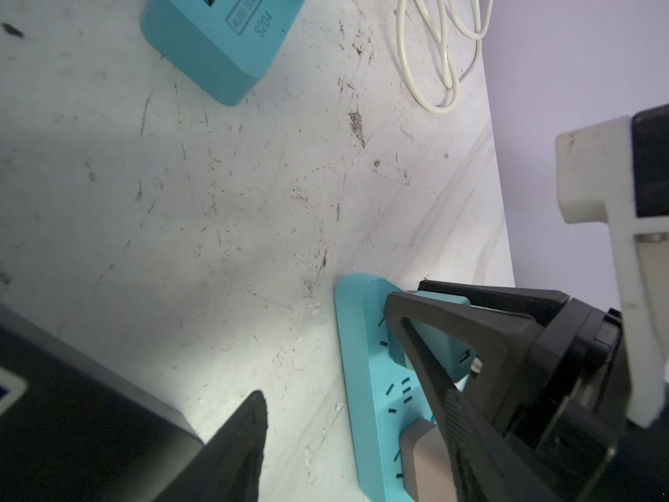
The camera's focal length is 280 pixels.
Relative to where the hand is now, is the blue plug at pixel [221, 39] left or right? left
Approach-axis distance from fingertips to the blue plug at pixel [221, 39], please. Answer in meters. 0.086
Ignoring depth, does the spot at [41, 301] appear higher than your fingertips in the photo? yes
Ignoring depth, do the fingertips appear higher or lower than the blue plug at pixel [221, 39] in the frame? lower
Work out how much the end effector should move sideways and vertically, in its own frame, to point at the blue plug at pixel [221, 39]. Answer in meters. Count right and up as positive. -0.059, 0.108
